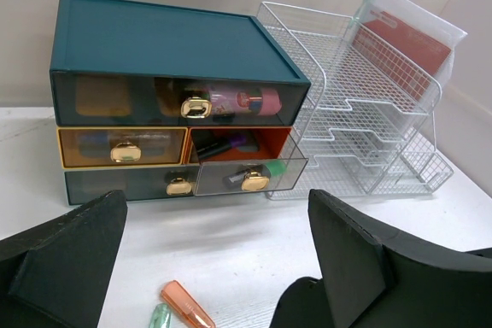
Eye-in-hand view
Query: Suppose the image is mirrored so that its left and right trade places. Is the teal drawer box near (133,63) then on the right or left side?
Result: right
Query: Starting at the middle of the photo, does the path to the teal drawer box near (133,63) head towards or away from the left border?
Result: towards
